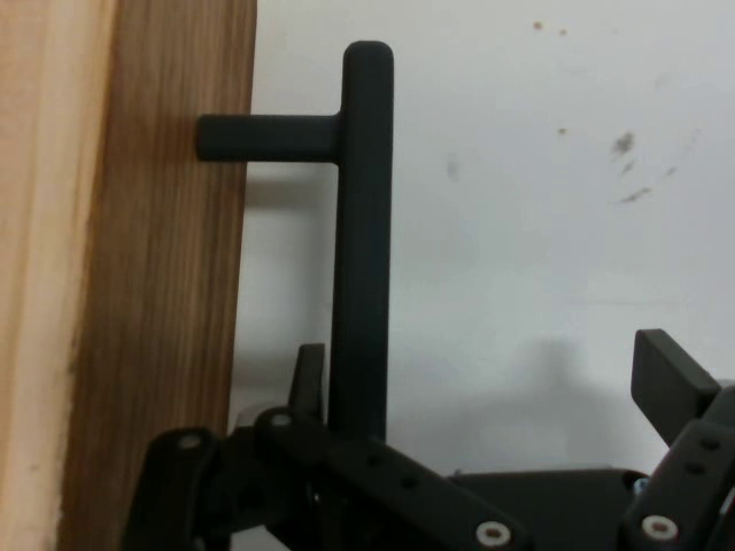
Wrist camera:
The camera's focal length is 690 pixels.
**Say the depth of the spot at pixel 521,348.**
Its depth is about 0.235 m.

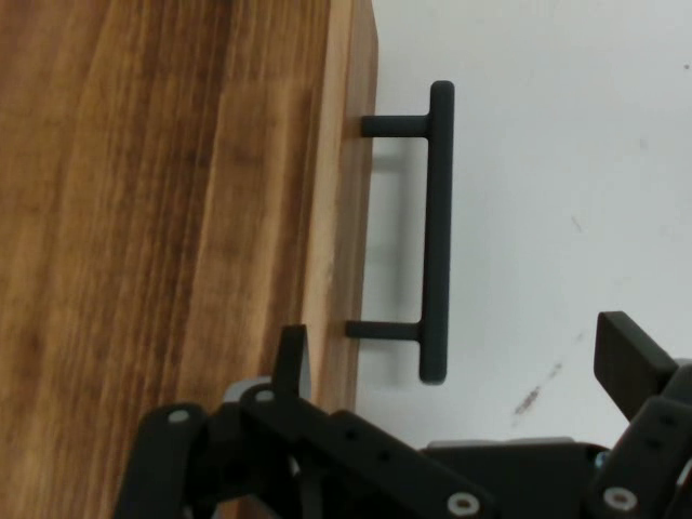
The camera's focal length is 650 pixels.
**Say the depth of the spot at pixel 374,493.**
Its depth is about 0.101 m.

